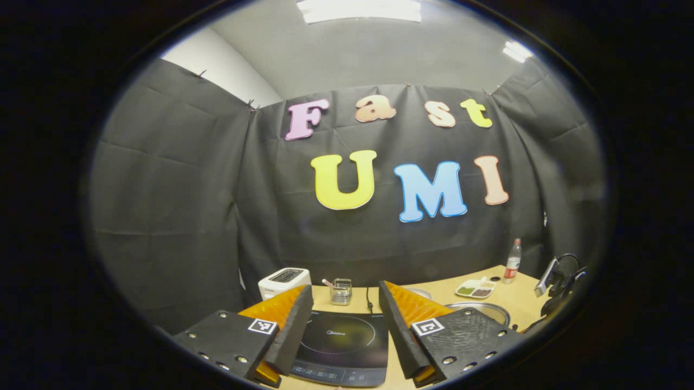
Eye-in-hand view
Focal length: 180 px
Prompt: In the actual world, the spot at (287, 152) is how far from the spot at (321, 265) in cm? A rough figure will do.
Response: 79 cm.

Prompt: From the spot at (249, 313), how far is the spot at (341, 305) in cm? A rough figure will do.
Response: 67 cm.

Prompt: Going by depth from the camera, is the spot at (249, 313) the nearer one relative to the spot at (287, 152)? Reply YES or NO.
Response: YES.

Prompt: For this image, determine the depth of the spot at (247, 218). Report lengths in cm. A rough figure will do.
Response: 95 cm.

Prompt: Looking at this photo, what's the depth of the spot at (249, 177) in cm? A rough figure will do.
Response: 100 cm.

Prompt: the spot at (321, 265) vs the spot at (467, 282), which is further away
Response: The spot at (321, 265).

